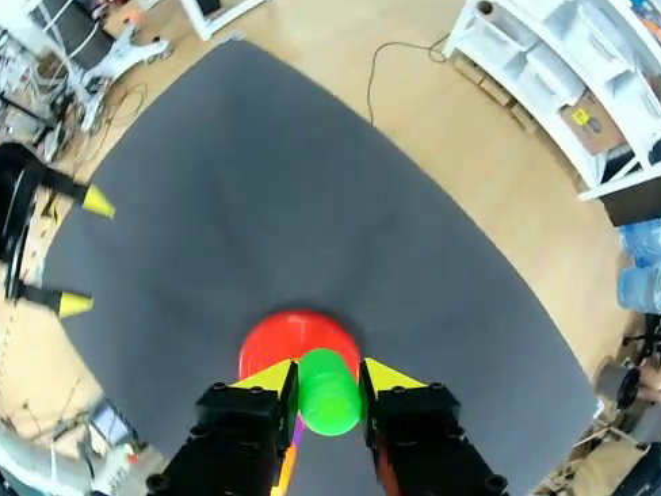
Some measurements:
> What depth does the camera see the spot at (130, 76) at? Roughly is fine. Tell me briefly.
Depth: 1284 millimetres.
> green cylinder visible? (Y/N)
Y
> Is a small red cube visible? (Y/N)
N
